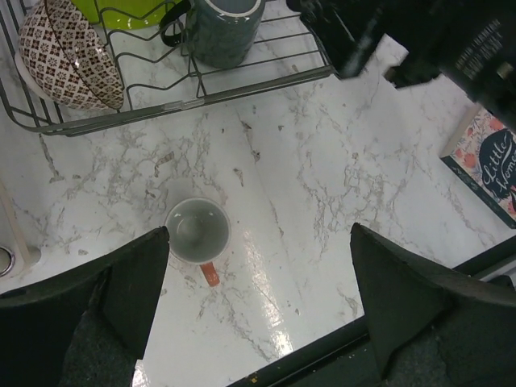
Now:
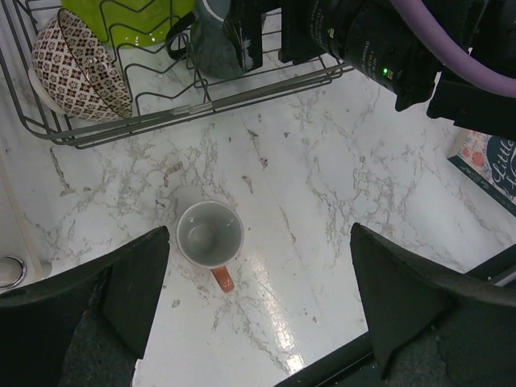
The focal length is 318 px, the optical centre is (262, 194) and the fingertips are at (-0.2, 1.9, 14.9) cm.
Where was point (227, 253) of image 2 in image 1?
[215, 248]
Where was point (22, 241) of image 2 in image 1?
[10, 231]
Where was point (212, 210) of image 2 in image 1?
[201, 206]
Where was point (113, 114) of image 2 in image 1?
[103, 106]
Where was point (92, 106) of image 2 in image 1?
[81, 97]
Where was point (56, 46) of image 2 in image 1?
[43, 34]
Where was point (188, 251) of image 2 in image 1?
[177, 246]
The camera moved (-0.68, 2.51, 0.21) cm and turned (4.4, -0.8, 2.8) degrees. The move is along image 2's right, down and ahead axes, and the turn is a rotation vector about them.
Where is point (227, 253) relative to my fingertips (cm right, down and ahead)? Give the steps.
Match in image 1: (215, 248)
Lens distortion: small
Corrected for the turn = (215, 248) rotated by (-4.4, 0.8, -2.8) degrees = (222, 276)
Parallax in y = 276 - 253 = 23 px
Pixels from centre = 276 - 194 = 82 px
Depth = (focal length × move down - pixels from centre × move ahead) / parallax = (318 × 2.51 - 82 × 0.21) / 23 = (798.18 - 17.22) / 23 = 780.96 / 23 = 34.0 cm
Right of the camera = (x - centre x) × depth / focal length = (227 - 262) × 34.0 / 318 = -3.7 cm
Down from the camera = (y - centre y) × depth / focal length = (253 - 194) × 34.0 / 318 = 6.3 cm
From the fingertips = (right, down, depth) - fingertips = (-3.7, 6.3, 34.0) - (-0.2, 1.9, 14.9) = (-3.5, 4.4, 19.1) cm
Would the fingertips close on that exact spot? no
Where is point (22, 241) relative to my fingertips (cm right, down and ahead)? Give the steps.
Match in image 1: (10, 231)
Lens distortion: small
Corrected for the turn = (10, 231) rotated by (-4.4, 0.8, -2.8) degrees = (17, 268)
Parallax in y = 268 - 241 = 27 px
Pixels from centre = 268 - 194 = 74 px
Depth = (focal length × move down - pixels from centre × move ahead) / parallax = (318 × 2.51 - 74 × 0.21) / 27 = (798.18 - 15.54) / 27 = 782.64 / 27 = 29.0 cm
Right of the camera ≈ -22.2 cm
Down from the camera ≈ 4.3 cm
From the fingertips = (right, down, depth) - fingertips = (-22.2, 4.3, 29.0) - (-0.2, 1.9, 14.9) = (-22.0, 2.4, 14.1) cm
Would the fingertips close on that exact spot? no
